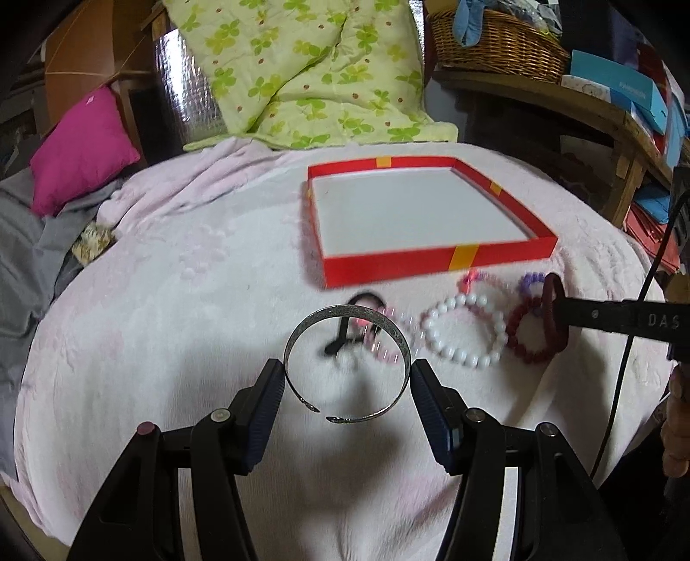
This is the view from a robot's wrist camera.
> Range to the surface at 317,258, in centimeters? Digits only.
26.8
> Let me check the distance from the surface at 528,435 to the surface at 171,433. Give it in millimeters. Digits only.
124
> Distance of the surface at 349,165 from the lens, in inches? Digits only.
15.5
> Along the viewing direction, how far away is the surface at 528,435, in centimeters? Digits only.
6.6
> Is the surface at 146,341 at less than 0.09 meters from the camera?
No
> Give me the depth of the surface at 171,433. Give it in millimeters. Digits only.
68
